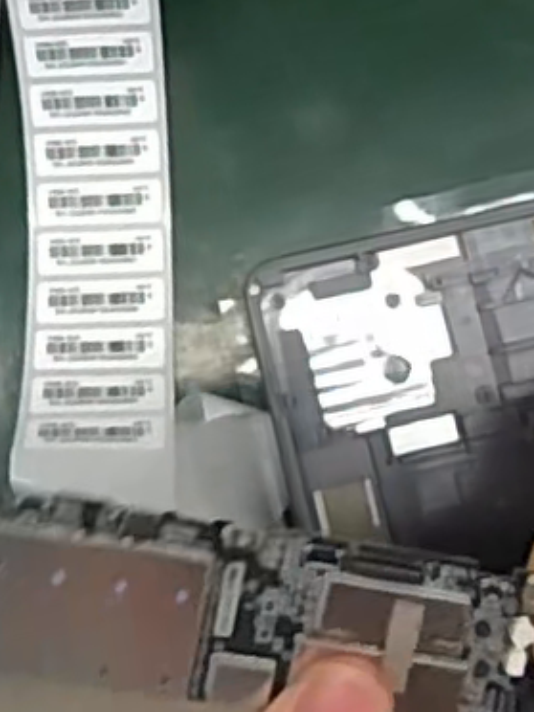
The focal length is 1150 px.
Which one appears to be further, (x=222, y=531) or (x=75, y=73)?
(x=75, y=73)

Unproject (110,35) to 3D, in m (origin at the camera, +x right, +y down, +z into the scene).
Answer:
(-0.036, -0.074, 0.258)

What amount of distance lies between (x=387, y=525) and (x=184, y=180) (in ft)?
0.30

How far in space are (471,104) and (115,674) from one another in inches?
6.23

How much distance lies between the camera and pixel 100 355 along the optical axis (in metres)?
0.27

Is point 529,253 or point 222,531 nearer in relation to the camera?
point 222,531

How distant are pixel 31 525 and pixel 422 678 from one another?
7.0 centimetres

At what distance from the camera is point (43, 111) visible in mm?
267

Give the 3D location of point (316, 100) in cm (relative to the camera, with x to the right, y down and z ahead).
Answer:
(1.2, -6.2, 27.4)

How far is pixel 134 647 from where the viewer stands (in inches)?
7.47

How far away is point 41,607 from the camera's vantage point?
186mm

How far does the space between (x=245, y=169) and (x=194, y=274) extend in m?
0.03

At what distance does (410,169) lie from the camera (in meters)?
0.27

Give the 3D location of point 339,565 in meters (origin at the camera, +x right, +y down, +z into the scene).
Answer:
(0.012, 0.034, 0.195)

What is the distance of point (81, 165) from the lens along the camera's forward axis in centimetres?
27.1

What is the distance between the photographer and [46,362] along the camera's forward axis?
26.4 cm

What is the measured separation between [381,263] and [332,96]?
44 mm

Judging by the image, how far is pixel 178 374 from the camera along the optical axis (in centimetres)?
26.6

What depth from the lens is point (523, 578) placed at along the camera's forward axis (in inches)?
7.91

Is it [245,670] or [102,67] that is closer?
[245,670]
